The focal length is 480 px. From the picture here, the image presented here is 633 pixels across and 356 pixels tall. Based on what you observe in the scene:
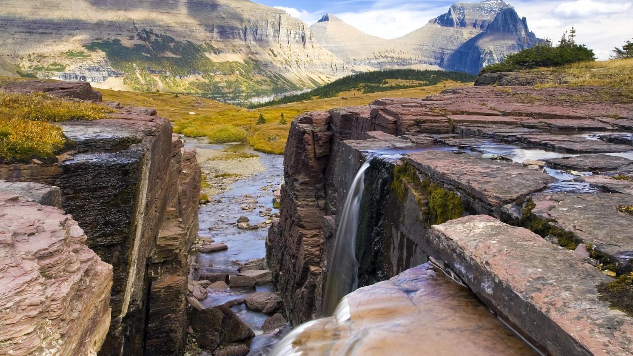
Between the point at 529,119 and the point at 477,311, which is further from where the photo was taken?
the point at 529,119

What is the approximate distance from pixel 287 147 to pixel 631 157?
1000 centimetres

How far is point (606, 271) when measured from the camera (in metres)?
2.85

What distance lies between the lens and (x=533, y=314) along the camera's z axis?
254 cm

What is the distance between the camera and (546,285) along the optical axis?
2.67 meters

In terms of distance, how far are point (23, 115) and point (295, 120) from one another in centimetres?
737

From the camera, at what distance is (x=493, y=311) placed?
3032mm

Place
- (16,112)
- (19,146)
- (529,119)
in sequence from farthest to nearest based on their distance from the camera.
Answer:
(529,119), (16,112), (19,146)

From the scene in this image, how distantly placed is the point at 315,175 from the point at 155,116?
4.50m

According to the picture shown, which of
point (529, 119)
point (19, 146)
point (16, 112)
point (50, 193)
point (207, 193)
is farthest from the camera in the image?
point (207, 193)

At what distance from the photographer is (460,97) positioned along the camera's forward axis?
50.1 ft

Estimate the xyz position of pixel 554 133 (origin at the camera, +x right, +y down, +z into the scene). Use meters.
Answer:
(4.11, -0.77, 8.35)

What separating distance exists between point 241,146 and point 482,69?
2499 cm

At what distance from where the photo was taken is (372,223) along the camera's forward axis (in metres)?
6.68

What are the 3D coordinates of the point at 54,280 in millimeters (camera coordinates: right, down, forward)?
(-1806, 711, 3287)

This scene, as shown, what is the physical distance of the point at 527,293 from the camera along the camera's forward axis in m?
2.62

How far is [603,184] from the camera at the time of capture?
456 cm

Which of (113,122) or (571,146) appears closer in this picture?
(571,146)

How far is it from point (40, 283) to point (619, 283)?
350 cm

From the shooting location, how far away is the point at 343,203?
817cm

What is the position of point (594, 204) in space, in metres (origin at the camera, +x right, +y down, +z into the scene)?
(2.27, 0.22, 3.94)

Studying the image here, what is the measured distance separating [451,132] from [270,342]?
6753mm
